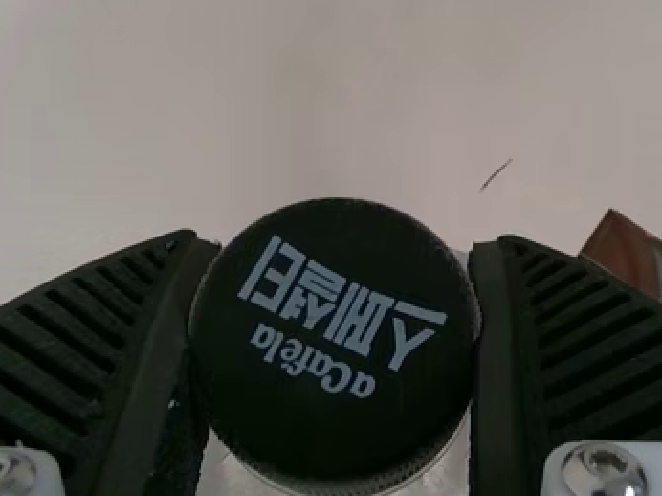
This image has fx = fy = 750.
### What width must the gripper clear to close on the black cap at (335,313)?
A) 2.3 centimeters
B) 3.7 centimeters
B

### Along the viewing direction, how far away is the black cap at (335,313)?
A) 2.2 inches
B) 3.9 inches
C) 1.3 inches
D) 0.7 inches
B

